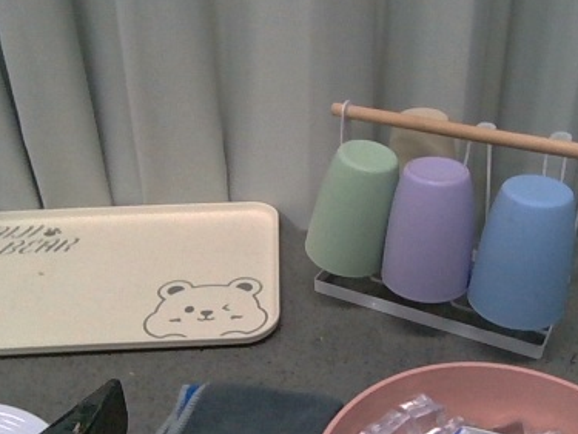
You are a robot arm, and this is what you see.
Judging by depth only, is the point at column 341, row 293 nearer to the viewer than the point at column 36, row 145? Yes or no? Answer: Yes
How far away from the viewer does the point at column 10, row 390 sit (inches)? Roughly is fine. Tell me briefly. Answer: 20 inches.
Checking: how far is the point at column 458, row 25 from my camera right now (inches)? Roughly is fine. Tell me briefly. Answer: It's 25 inches away.
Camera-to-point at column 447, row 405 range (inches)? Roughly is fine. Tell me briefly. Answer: Estimated at 15 inches.
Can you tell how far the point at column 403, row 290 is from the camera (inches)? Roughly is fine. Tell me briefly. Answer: It's roughly 20 inches from the lens.
